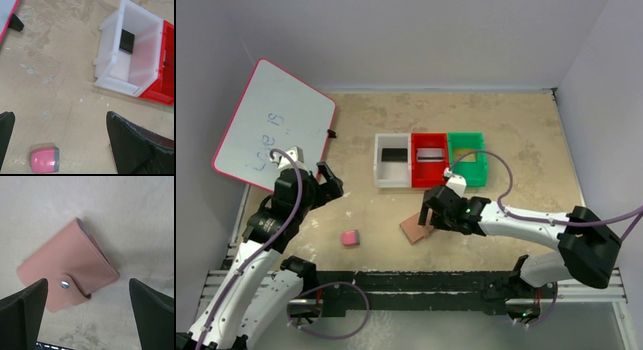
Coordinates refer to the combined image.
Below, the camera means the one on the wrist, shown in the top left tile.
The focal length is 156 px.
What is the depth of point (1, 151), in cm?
11.8
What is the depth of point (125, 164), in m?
0.100
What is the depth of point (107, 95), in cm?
37.3
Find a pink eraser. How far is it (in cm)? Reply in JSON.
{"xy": [45, 161], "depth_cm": 28.6}
